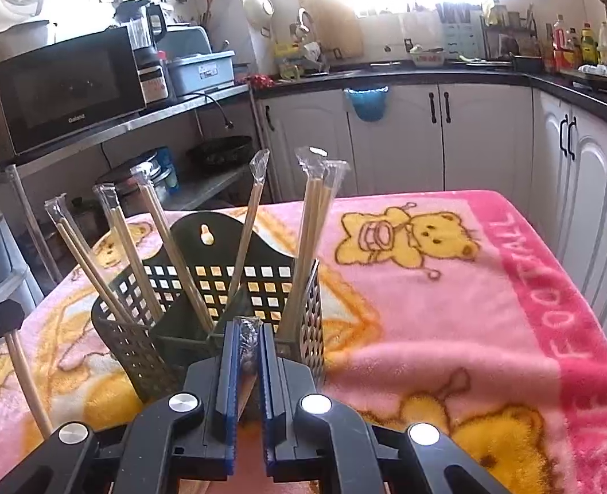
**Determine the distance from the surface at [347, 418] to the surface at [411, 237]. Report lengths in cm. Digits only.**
45.2

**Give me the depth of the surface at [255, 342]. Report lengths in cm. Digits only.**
11.5

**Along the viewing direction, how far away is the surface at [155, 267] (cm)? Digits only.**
29.8

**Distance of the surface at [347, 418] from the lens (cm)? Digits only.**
7.5

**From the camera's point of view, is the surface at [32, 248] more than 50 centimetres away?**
Yes.

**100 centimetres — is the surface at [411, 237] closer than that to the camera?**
Yes.

